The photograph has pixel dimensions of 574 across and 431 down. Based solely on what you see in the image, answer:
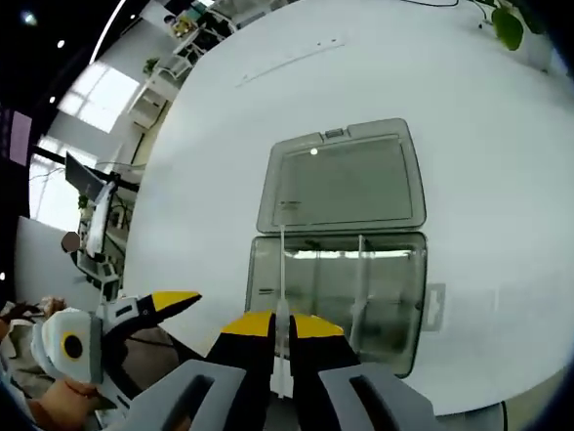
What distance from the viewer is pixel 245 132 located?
34.8 centimetres

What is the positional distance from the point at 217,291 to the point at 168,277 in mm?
162

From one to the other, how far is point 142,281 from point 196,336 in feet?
0.94

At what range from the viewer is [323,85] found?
285 millimetres

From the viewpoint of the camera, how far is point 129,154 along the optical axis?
3.64 metres

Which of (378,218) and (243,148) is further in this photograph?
(243,148)

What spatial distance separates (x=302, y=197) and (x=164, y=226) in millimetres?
364

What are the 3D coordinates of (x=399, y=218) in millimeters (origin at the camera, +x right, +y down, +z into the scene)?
(95, 2, 156)

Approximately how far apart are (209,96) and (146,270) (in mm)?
516

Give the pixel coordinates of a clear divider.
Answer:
[282,266]

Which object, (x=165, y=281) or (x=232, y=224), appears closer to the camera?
(x=232, y=224)

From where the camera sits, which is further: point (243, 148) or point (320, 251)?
point (243, 148)

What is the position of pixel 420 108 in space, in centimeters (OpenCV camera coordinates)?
(16.7, -13.4, 19.4)

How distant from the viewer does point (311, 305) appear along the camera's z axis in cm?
20.3

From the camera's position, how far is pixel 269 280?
221 millimetres

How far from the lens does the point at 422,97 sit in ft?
0.64

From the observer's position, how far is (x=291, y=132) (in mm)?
288

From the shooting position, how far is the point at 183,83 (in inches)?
110.47
